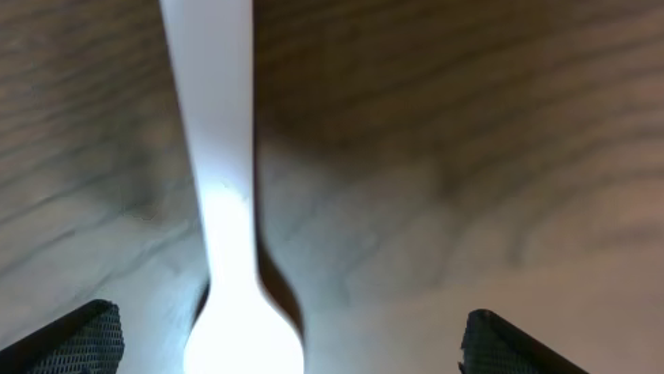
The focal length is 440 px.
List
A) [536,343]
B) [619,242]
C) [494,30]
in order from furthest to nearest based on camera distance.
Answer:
[619,242]
[494,30]
[536,343]

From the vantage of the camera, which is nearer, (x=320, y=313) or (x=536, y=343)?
(x=536, y=343)

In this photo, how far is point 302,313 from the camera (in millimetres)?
127

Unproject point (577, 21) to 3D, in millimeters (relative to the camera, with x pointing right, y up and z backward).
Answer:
(61, 41, -115)

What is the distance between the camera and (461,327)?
5.31 inches

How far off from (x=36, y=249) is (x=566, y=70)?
14.7 cm

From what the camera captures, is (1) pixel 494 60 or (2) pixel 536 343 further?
(1) pixel 494 60

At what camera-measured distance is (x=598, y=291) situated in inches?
5.41

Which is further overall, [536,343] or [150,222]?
[150,222]

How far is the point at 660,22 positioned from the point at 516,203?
0.056 metres

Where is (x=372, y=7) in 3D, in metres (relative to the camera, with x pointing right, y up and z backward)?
(0.009, 0.043, -0.107)

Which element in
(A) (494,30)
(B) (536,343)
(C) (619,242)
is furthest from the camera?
(C) (619,242)

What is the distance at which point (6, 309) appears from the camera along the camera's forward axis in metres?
0.115

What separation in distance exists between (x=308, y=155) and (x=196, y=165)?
0.029 metres

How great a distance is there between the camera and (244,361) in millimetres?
125

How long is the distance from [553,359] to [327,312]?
65mm

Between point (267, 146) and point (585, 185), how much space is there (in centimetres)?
8.8

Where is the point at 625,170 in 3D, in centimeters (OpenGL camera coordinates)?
(7.9, 0.5, -12.8)

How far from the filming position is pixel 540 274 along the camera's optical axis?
0.133 meters

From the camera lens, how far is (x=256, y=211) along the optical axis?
0.117m

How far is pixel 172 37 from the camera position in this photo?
10.1 cm

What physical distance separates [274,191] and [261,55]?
0.114 feet

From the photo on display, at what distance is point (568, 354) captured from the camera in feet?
0.467
